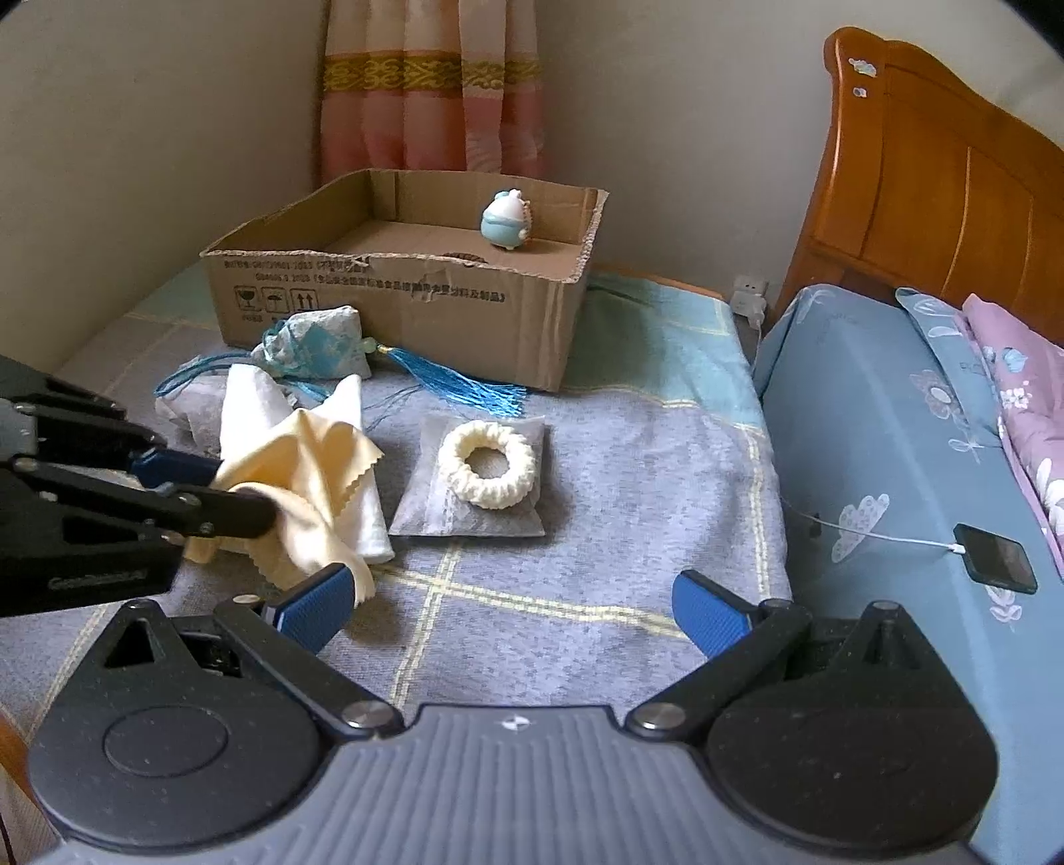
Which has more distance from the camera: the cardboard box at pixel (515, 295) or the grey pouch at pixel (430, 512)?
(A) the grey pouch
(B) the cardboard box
B
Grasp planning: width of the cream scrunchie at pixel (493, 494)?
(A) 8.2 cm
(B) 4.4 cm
B
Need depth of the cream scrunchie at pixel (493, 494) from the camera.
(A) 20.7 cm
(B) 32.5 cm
A
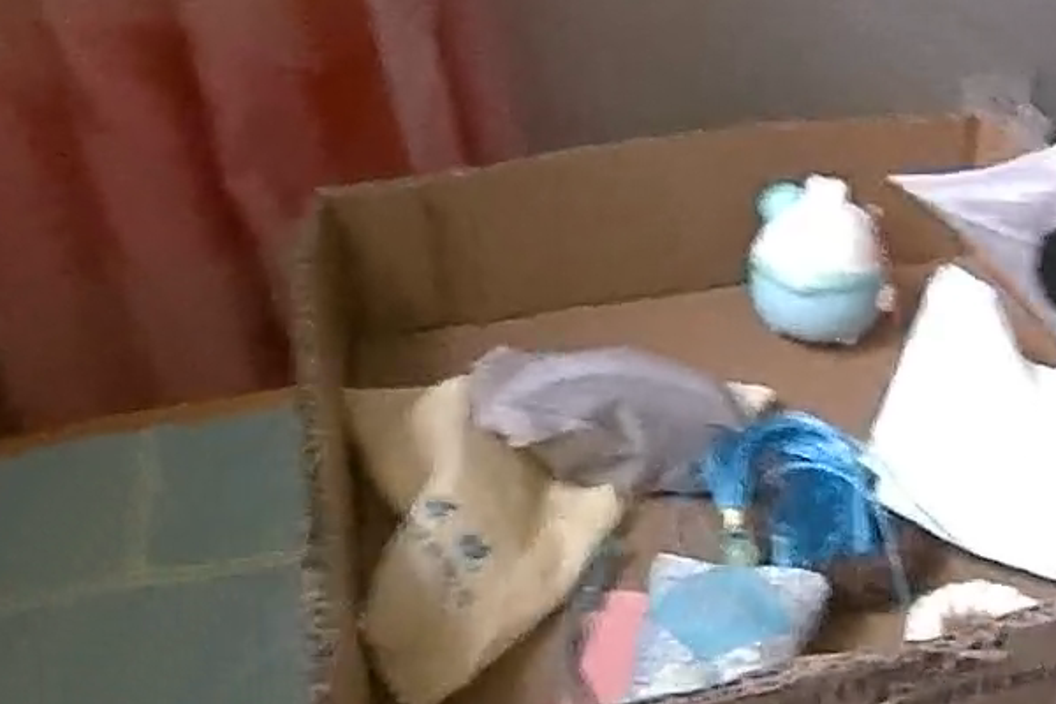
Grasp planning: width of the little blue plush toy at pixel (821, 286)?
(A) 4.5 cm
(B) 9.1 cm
A
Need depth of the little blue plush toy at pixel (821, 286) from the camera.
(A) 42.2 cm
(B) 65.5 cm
A
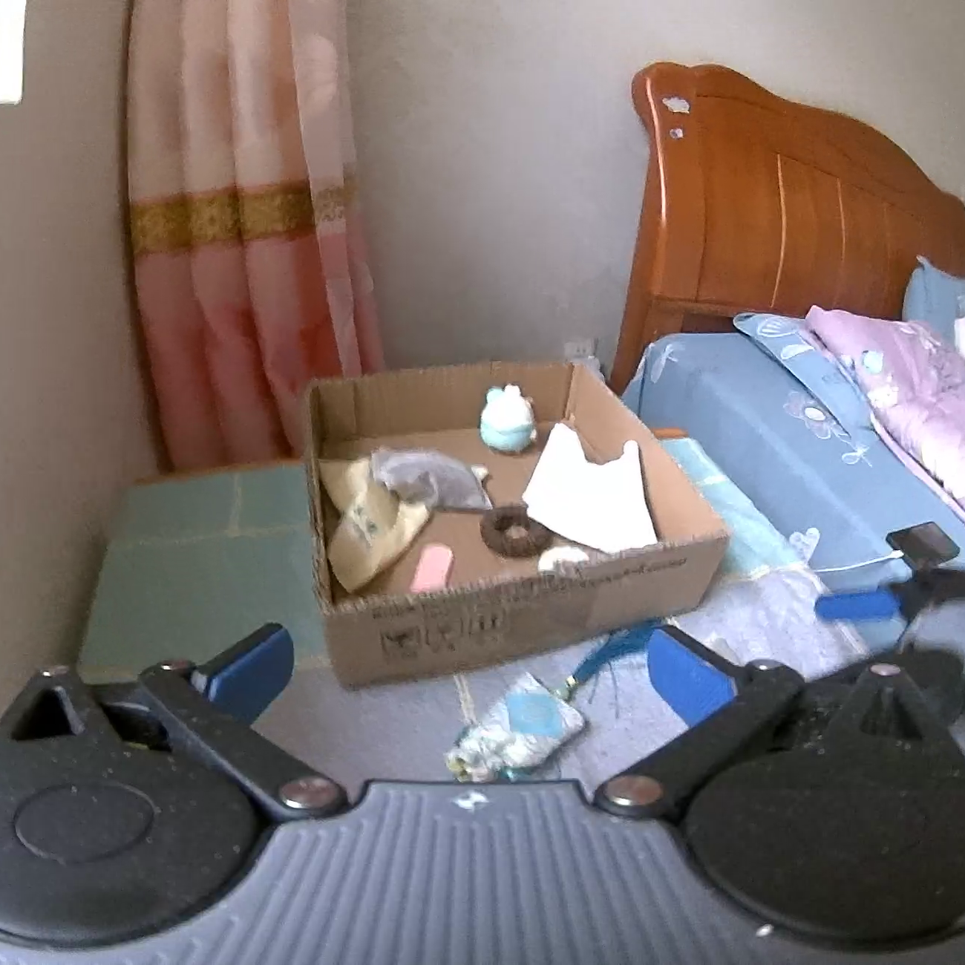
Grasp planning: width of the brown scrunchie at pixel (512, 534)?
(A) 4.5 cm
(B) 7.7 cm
A
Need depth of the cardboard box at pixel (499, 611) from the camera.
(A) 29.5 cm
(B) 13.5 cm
A
